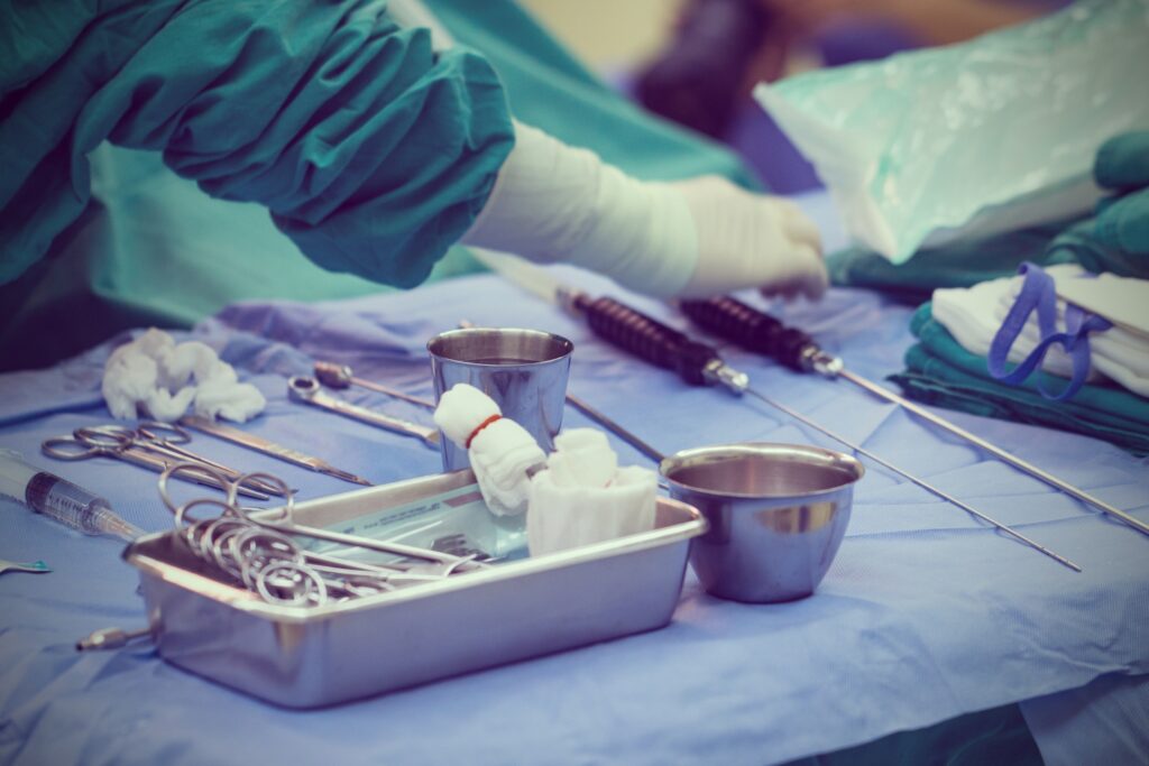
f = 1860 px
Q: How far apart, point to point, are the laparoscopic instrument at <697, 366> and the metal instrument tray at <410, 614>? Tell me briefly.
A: roughly 14.6 in
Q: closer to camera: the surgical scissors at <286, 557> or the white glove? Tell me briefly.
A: The surgical scissors is the nearer one.
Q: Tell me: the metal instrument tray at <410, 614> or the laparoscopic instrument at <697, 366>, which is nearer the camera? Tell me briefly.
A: The metal instrument tray, I think.
